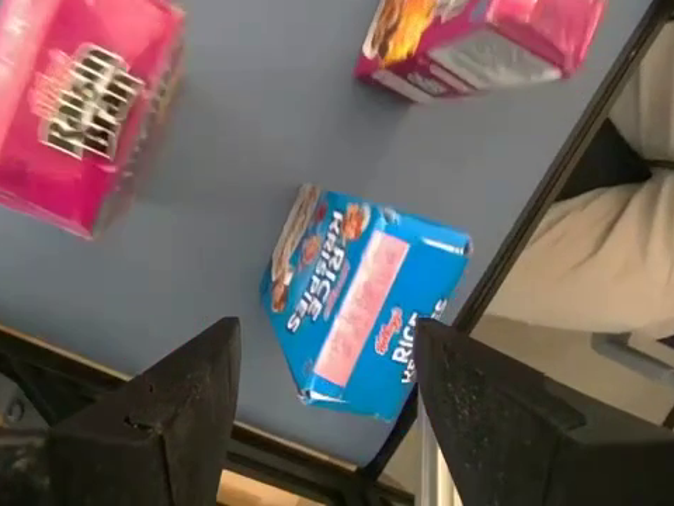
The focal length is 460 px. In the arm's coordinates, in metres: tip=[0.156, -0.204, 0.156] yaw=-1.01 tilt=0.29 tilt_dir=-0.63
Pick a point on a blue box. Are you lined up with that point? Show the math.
Blue box: at (365, 267)
Spot straight below the gripper: (230, 224)
Gap right in the image ~ 0.029 m
Gap up in the image ~ 0.004 m
Image right, in the arm's axes = (cos(yaw), sin(yaw)) = (cos(-1.01), sin(-1.01)) = (0.532, -0.847)
Image up, in the arm's axes = (-sin(yaw), cos(yaw)) = (0.847, 0.532)
Move = gap right * image right + gap up * image up = 0.029 * (0.532, -0.847) + 0.004 * (0.847, 0.532) = (0.019, -0.022) m
Target = tip + move = (0.156, -0.204) + (0.019, -0.022) = (0.175, -0.226) m
Distance to move = sqrt(0.019**2 + (-0.022)**2) = 0.029 m
Lined up (within 0.02 m)? 0.029 >= 0.02, so no
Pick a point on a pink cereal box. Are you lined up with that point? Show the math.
Pink cereal box: at (447, 48)
Spot straight below the gripper: (230, 224)
Gap right in the image ~ 0.075 m
Gap up in the image ~ 0.082 m
Image right, in the arm's axes = (cos(yaw), sin(yaw)) = (cos(-1.01), sin(-1.01)) = (0.532, -0.847)
Image up, in the arm's axes = (-sin(yaw), cos(yaw)) = (0.847, 0.532)
Move = gap right * image right + gap up * image up = 0.075 * (0.532, -0.847) + 0.082 * (0.847, 0.532) = (0.109, -0.020) m
Target = tip + move = (0.156, -0.204) + (0.109, -0.020) = (0.265, -0.224) m
Distance to move = sqrt(0.109**2 + (-0.020)**2) = 0.111 m
Lined up (within 0.02 m)? 0.111 >= 0.02, so no
